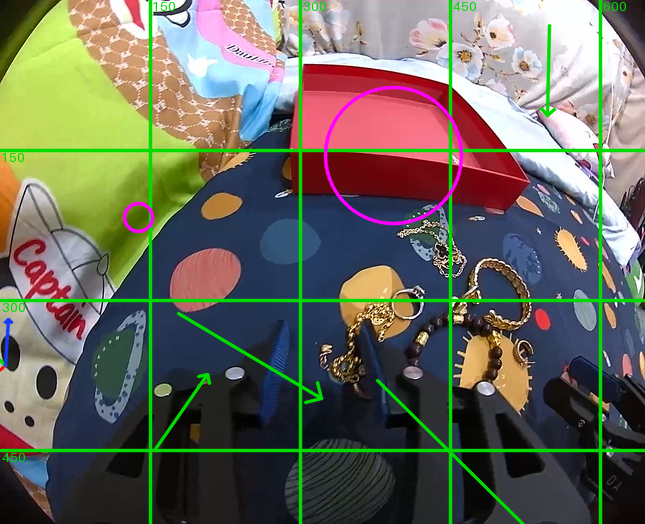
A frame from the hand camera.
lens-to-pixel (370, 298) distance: 14.3 cm
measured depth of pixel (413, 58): 76.2 cm
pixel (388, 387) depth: 7.2 cm
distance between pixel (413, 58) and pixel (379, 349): 121.0 cm
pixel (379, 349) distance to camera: 9.3 cm
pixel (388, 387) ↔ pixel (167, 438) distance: 6.9 cm
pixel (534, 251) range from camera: 17.9 cm
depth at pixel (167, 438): 4.5 cm
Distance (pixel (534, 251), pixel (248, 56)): 55.6 cm
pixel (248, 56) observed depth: 34.6 cm
